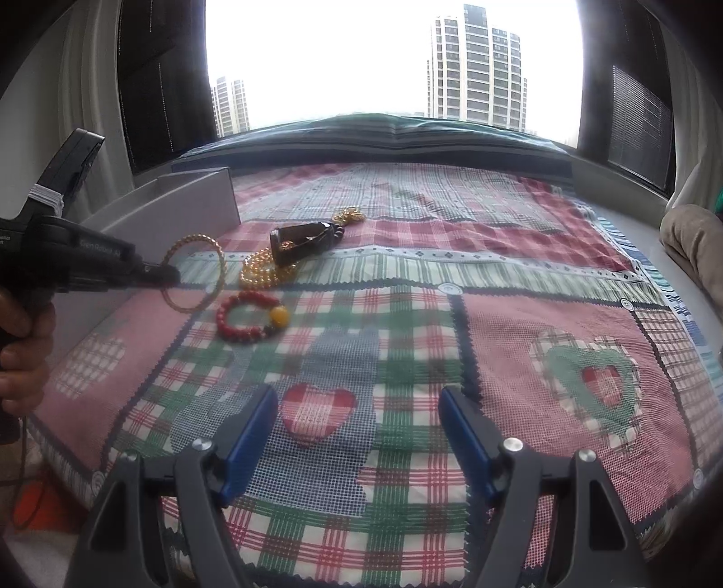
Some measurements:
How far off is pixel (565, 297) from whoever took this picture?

0.23 m

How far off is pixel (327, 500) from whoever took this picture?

0.12 m

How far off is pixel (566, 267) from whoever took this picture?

0.28 m

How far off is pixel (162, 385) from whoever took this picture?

0.18 m

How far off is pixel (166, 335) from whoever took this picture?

0.22 m

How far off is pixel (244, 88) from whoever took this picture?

0.65 m

